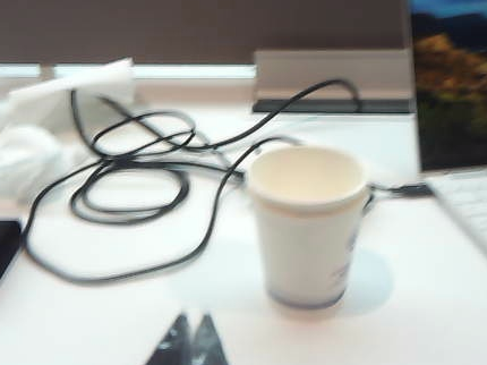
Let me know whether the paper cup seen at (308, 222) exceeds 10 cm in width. nope
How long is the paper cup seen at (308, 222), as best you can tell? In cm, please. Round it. 10 cm
